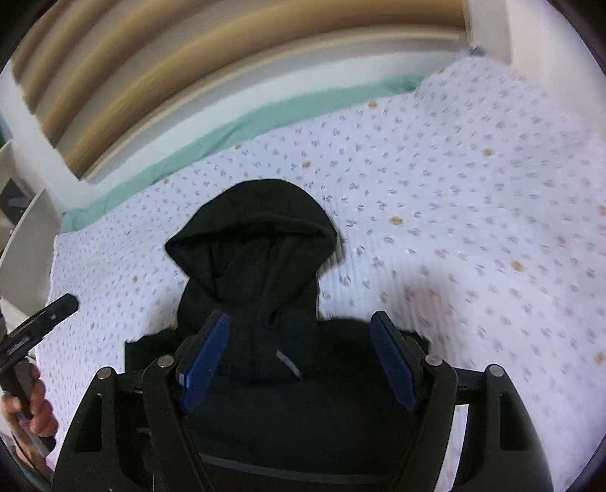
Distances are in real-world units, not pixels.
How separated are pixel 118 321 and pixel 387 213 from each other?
688mm

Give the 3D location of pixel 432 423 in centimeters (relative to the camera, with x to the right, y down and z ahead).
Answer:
(3.6, 4.9, 4.3)

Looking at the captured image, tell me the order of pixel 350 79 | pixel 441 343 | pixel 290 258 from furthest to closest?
pixel 350 79
pixel 290 258
pixel 441 343

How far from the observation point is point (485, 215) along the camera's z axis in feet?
0.984

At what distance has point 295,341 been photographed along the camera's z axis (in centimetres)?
29.4

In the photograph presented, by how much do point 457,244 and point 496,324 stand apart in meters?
0.137

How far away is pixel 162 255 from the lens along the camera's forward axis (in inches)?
19.93

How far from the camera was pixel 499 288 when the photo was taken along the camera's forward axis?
0.245 metres

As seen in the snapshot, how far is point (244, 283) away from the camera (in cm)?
35.8

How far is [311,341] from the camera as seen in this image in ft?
0.950

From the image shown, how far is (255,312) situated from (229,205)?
19.1 centimetres

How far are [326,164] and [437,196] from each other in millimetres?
236

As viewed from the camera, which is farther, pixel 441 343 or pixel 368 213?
pixel 368 213

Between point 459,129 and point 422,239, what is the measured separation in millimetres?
268

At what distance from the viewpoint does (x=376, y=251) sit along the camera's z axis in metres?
0.355

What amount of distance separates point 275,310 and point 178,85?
641mm

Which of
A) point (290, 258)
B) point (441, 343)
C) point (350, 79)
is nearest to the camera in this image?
point (441, 343)

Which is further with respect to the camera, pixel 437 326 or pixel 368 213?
pixel 368 213

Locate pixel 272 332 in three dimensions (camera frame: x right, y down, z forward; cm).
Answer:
(-4.2, 11.9, 30.8)

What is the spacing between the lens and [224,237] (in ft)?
1.264

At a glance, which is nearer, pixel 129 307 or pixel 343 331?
pixel 343 331

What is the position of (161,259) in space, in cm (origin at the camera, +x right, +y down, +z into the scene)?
(-34.6, 3.0, 50.4)

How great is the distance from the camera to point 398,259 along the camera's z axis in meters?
0.335
